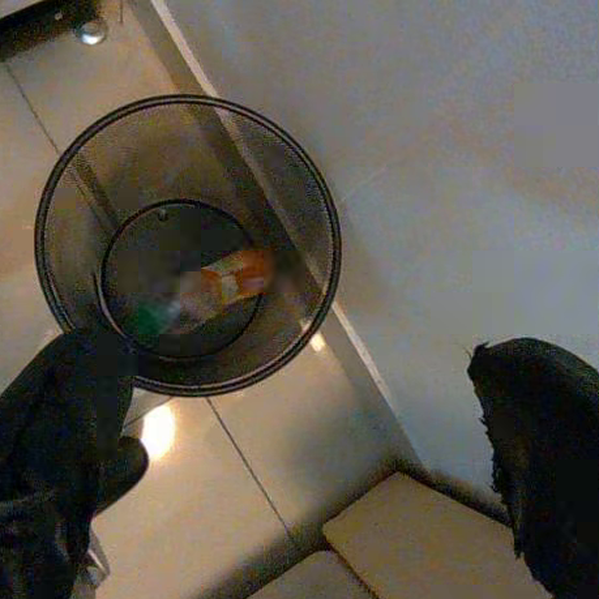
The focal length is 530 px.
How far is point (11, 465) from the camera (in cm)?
6.2
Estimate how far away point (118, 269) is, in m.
0.656
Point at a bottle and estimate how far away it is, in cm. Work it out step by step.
Position in the image: (239, 277)
Opposite edges: (132, 331), (270, 257)
Size in the image = sqrt((270 - 132)^2 + (331 - 257)^2) = 157 px
True size: about 19.4 cm
Distance from the camera = focal length * true size / size in the image = 530 * 19.4 / 157 = 65.5 cm
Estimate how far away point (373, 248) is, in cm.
47.5
